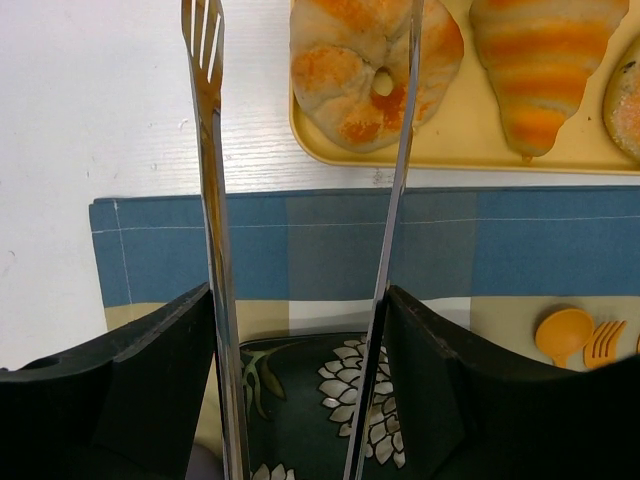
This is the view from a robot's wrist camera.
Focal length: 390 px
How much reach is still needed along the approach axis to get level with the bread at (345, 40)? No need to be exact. 6 in in the pointing direction.
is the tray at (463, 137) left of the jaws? no
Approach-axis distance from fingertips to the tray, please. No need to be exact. Still 6 in.
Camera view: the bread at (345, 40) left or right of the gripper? Easy: right.
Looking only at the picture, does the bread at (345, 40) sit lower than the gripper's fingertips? No.
